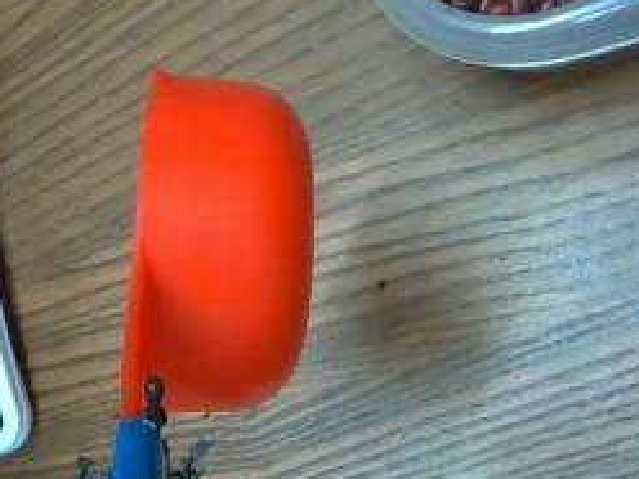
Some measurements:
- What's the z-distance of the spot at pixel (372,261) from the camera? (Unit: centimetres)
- The camera is 28.4 cm from the spot at pixel (372,261).
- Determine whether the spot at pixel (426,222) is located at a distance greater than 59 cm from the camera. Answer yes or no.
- No
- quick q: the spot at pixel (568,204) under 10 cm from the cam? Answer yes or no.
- No
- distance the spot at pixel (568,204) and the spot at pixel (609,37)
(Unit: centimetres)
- I get 7.2 cm.
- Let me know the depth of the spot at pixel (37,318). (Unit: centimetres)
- About 32.0 cm from the camera.
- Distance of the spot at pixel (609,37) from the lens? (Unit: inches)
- I'd say 8.2 in.
